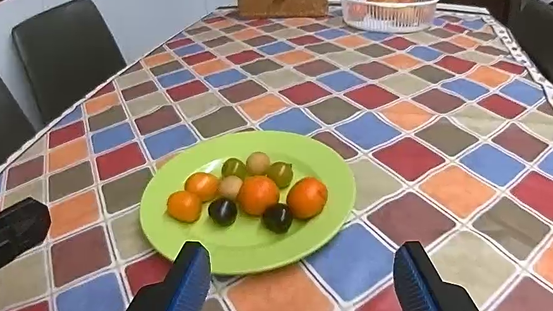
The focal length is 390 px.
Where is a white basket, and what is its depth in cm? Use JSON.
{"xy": [385, 17], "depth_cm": 85.9}
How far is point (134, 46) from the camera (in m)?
1.50
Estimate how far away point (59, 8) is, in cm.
103.0
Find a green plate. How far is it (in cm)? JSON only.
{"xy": [241, 248], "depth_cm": 33.3}
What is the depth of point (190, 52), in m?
0.84
